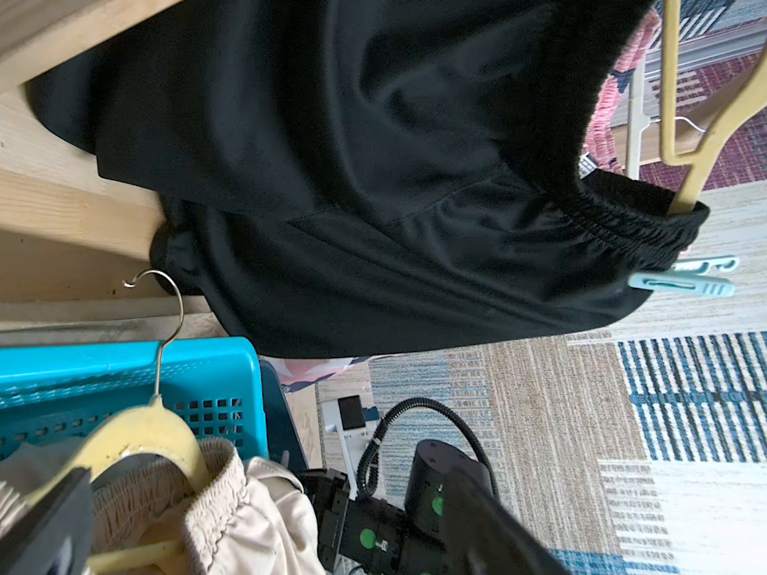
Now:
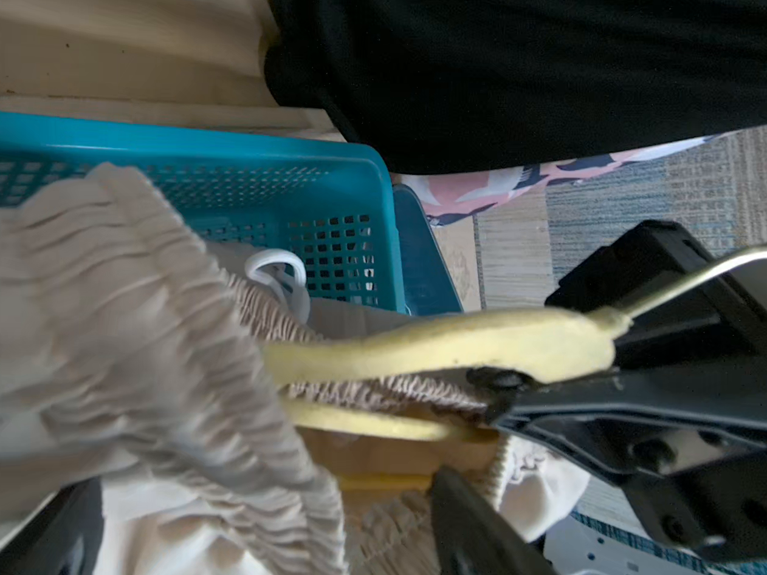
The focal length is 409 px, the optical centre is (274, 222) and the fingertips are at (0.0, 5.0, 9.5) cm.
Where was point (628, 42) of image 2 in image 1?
[415, 283]
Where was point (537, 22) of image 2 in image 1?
[363, 261]
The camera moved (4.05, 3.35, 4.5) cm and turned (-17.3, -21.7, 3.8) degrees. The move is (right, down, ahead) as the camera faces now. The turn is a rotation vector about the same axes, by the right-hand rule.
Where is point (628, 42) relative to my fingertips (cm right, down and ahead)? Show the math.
Match in image 1: (415, 283)
Lens distortion: small, but non-square pixels can throw off triangulation
Estimated depth ≈ 21.7 cm
Right of the camera ≈ 18.9 cm
Down from the camera ≈ -9.0 cm
Offset = (right, down, depth) - fingertips = (18.9, -9.0, 21.7) - (0.0, 5.0, 9.5) = (18.9, -14.0, 12.2) cm
Is that point where the fingertips would close? no
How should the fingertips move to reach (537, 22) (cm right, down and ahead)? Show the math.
Match in image 1: (363, 261)
Lens distortion: small, but non-square pixels can throw off triangulation
Estimated depth ≈ 22.9 cm
Right of the camera ≈ 14.8 cm
Down from the camera ≈ -10.5 cm
Offset = (right, down, depth) - fingertips = (14.8, -10.5, 22.9) - (0.0, 5.0, 9.5) = (14.8, -15.5, 13.4) cm
Is that point where the fingertips would close? no
